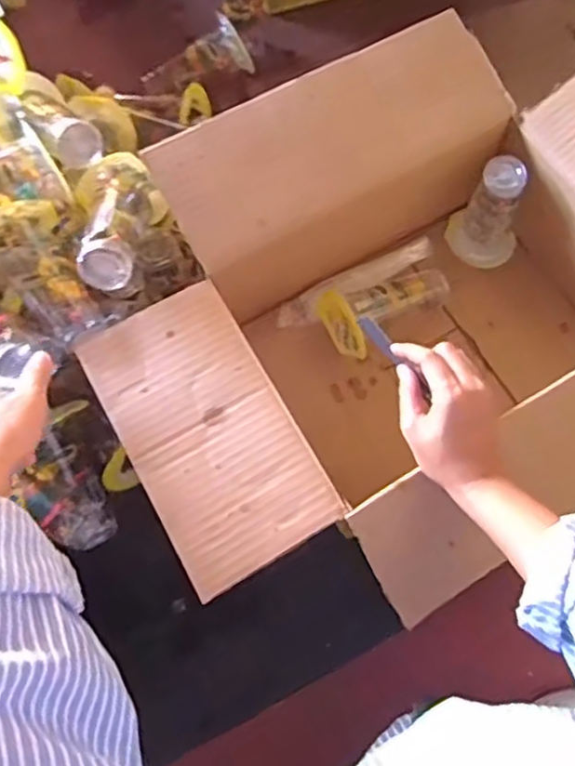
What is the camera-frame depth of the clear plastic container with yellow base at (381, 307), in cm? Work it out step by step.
Edge pixels: (316, 317), (449, 288)
Real span across the view ≈ 13.5 cm
Span in pixels = √((449 − 316)² + (317 − 288)²) = 136 px
Focal length ≈ 660 px
Distance from the camera = focal length × real span / span in pixels = 660 × 13.5 / 136 = 65.5 cm
